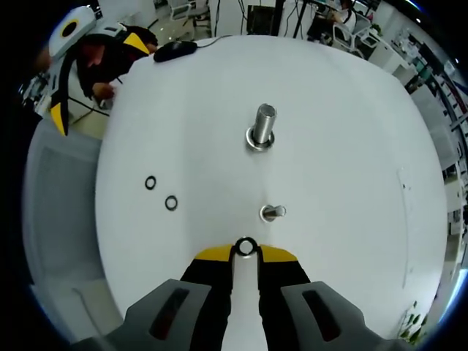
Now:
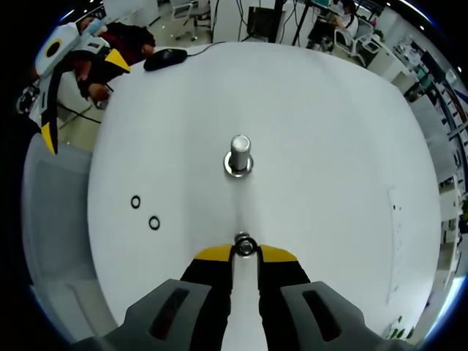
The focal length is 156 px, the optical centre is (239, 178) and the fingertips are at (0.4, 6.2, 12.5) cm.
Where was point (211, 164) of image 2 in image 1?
[230, 140]
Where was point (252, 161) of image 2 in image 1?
[273, 137]
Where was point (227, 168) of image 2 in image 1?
[249, 141]
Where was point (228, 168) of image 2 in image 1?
[250, 141]
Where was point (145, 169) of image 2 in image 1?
[161, 148]
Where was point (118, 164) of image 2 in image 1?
[130, 146]
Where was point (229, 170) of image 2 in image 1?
[252, 143]
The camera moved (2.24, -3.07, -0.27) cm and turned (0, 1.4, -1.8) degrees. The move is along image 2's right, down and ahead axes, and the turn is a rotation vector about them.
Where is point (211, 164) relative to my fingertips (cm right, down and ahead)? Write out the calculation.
Same point in image 1: (230, 140)
Lens distortion: small
Corrected for the turn = (230, 140) rotated by (0, -1.4, 1.8) degrees = (227, 140)
Parallax in y = 140 - 164 = -24 px
Pixels from centre = 140 - 178 = -38 px
Depth = (focal length * move down - pixels from centre * move ahead) / parallax = (156 * (-3.07) - (-38) * (-0.27)) / (-24) = (-478.92 - 10.26) / (-24) = -489.18 / (-24) = 20.4 cm
Right of the camera ~ -3.7 cm
Down from the camera ~ -2.0 cm
Offset = (right, down, depth) - fingertips = (-3.7, -2.0, 20.4) - (0.4, 6.2, 12.5) = (-4.1, -8.2, 7.9) cm
If I closed now, would that point be between the fingertips? no
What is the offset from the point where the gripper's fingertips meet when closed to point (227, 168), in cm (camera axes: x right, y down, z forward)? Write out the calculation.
Same point in image 1: (249, 141)
Lens distortion: small
Corrected for the turn = (249, 141) rotated by (0, -1.4, 1.8) degrees = (246, 141)
Parallax in y = 141 - 168 = -27 px
Pixels from centre = 141 - 178 = -37 px
Depth = (focal length * move down - pixels from centre * move ahead) / parallax = (156 * (-3.07) - (-37) * (-0.27)) / (-27) = (-478.92 - 9.99) / (-27) = -488.91 / (-27) = 18.1 cm
Right of the camera = (x - centre x) * depth / focal length = (227 - 239) * 18.1 / 156 = -1.4 cm
Down from the camera = (y - centre y) * depth / focal length = (168 - 178) * 18.1 / 156 = -1.2 cm
Offset = (right, down, depth) - fingertips = (-1.4, -1.2, 18.1) - (0.4, 6.2, 12.5) = (-1.8, -7.4, 5.6) cm
If I closed now, would that point be between the fingertips? no
